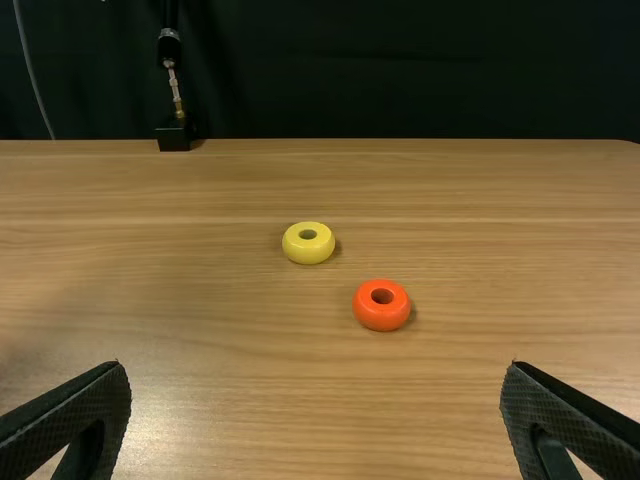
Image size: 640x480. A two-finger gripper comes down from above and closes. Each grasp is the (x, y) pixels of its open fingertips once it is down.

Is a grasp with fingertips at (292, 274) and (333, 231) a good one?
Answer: Yes

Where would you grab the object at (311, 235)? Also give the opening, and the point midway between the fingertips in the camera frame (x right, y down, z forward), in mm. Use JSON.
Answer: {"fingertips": [[271, 250], [344, 248]], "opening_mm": 69, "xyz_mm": [-5, 7, 367]}

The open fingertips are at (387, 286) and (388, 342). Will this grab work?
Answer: Yes

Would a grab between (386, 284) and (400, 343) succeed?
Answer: Yes

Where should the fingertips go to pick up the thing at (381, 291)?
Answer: [[339, 305], [422, 318]]

